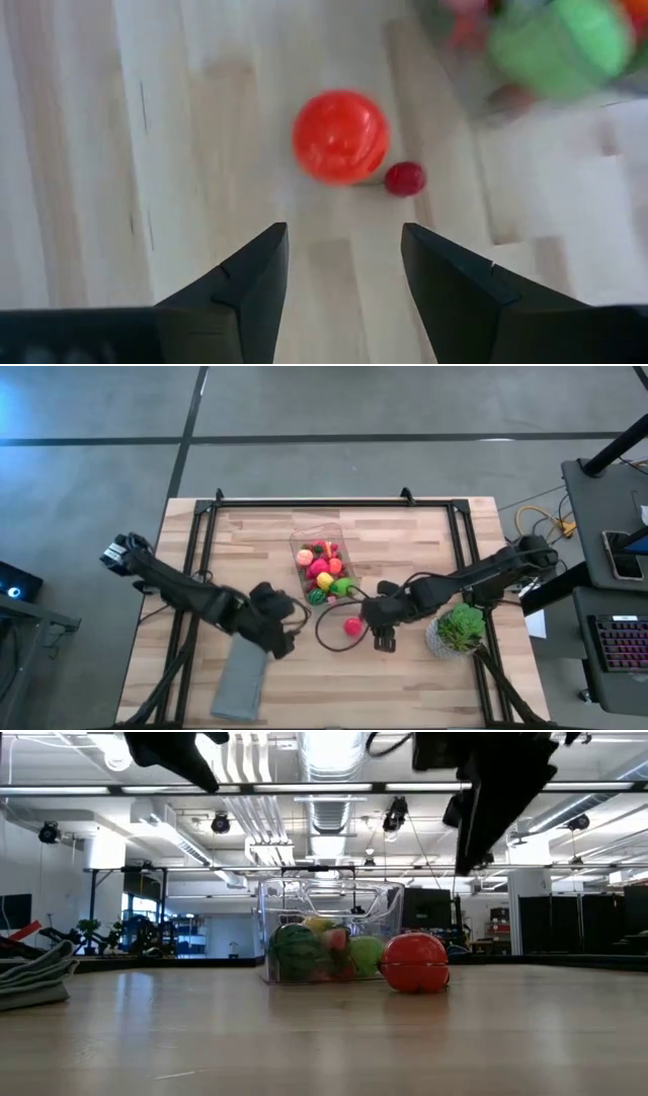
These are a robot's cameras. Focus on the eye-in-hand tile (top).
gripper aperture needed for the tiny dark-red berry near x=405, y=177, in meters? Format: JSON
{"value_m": 0.024}
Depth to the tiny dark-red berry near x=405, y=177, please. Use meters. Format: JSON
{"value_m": 0.193}
